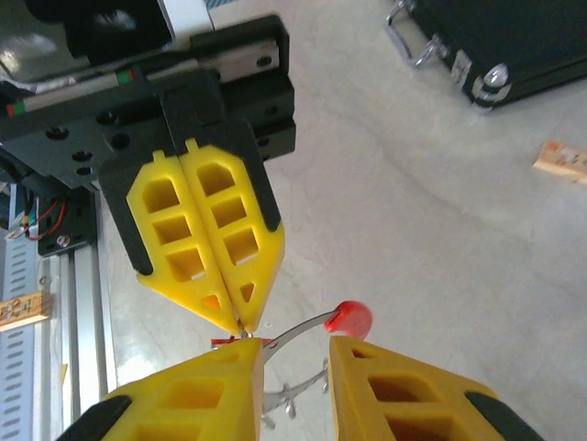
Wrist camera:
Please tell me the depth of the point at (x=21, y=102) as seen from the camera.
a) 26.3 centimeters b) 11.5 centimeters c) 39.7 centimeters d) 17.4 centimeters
b
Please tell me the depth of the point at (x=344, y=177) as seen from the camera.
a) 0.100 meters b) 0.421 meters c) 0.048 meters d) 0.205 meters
b
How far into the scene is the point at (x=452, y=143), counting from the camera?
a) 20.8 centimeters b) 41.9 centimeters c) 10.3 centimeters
b
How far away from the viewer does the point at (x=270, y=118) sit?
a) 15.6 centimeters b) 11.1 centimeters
a
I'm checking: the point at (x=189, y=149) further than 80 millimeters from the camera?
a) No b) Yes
b
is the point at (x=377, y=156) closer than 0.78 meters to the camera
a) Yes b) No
a
